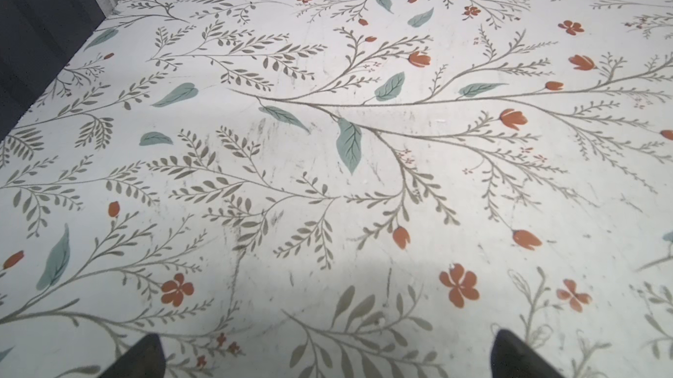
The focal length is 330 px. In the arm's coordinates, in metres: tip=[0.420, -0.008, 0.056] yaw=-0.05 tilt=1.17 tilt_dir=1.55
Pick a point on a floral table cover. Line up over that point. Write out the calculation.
Floral table cover: at (346, 160)
Going straight down, the gripper lands at: (333, 376)
Gap right in the image ≈ 0.009 m
Gap up in the image ≈ 0.100 m
Image right, in the arm's axes = (cos(yaw), sin(yaw)) = (cos(-0.05), sin(-0.05)) = (0.999, -0.050)
Image up, in the arm's axes = (-sin(yaw), cos(yaw)) = (0.050, 0.999)
Move = gap right * image right + gap up * image up = 0.009 * (0.999, -0.050) + 0.100 * (0.050, 0.999) = (0.014, 0.099) m
Target = tip + move = (0.420, -0.008) + (0.014, 0.099) = (0.434, 0.091) m
Length of the move = sqrt(0.014^2 + 0.099^2) = 0.100 m
Lined up before the move (within 0.02 m)? 0.100 >= 0.02, so no
